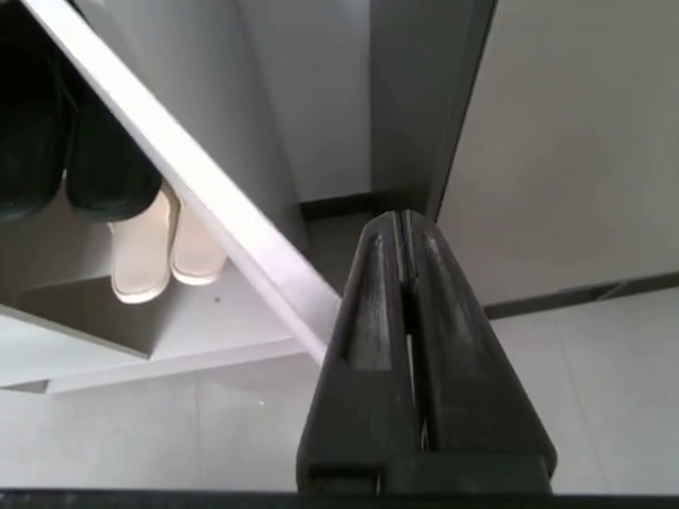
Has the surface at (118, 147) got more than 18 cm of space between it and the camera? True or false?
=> true
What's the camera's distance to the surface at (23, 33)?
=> around 39.8 cm
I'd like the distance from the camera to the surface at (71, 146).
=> around 42.2 cm
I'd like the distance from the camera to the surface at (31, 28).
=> around 40.1 cm
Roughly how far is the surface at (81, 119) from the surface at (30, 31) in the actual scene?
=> around 7.7 cm
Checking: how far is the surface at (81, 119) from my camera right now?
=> around 42.3 cm
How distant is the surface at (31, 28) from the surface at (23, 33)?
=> around 0.8 cm
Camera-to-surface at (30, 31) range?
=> around 39.9 cm
